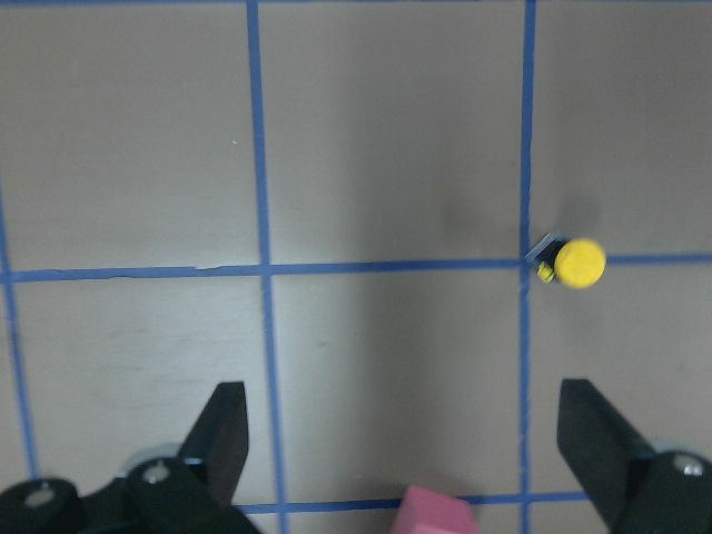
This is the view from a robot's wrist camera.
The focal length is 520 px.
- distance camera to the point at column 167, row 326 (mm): 487
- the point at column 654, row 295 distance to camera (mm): 488
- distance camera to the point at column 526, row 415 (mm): 502
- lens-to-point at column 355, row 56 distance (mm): 456
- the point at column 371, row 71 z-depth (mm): 458
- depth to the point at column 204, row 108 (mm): 461
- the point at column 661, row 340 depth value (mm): 494
